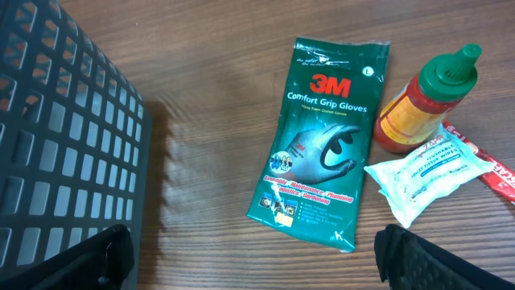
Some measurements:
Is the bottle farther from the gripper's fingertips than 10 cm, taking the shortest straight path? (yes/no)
yes
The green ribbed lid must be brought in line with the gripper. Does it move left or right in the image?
left
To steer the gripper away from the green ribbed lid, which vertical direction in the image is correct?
down
